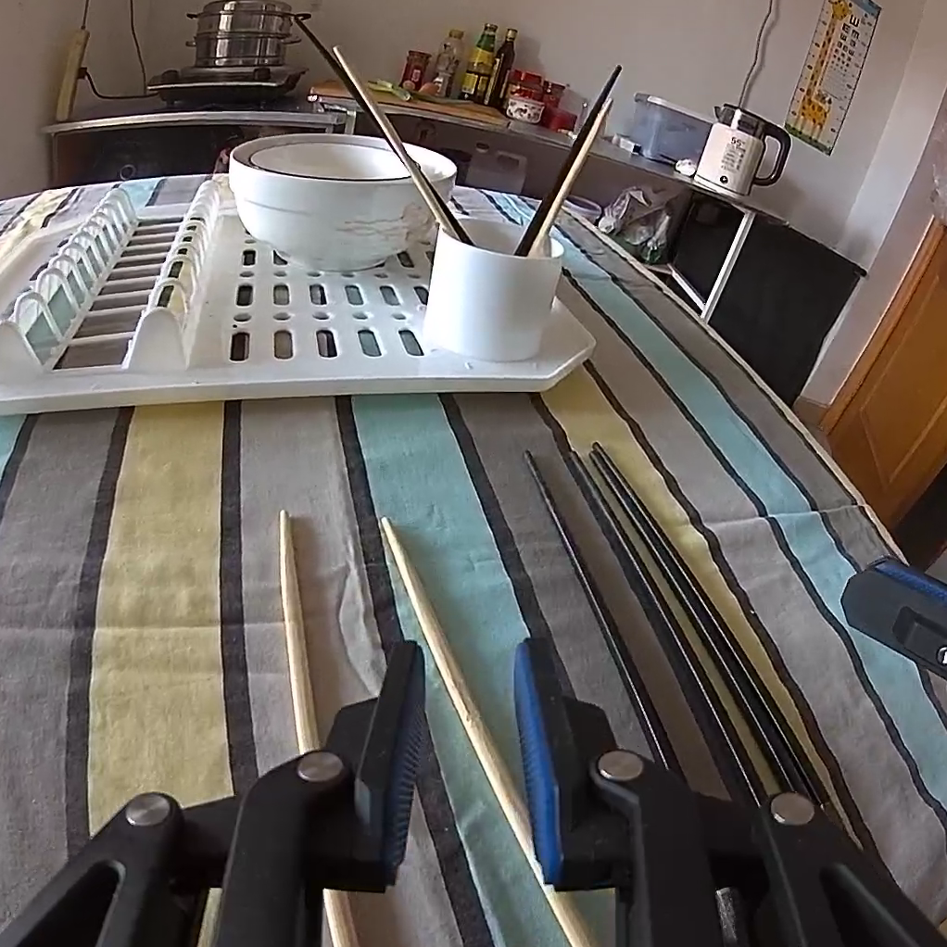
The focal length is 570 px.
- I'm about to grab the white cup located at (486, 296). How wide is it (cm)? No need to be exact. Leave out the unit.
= 6
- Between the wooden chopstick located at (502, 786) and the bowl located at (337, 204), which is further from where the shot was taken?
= bowl
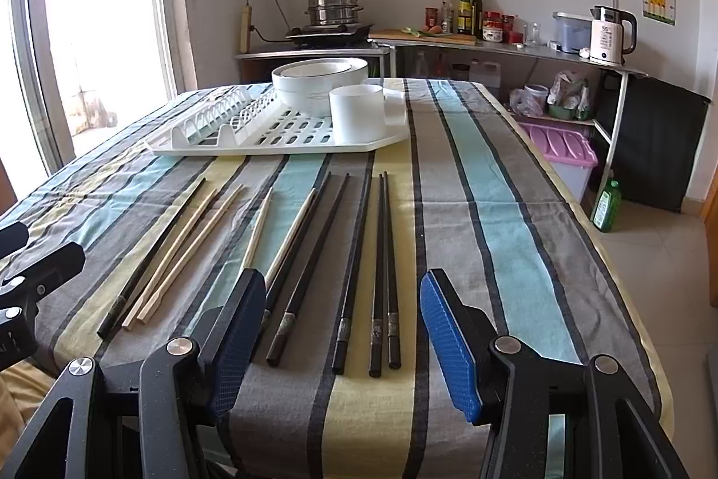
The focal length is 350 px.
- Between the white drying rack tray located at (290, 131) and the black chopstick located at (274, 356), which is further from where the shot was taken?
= white drying rack tray
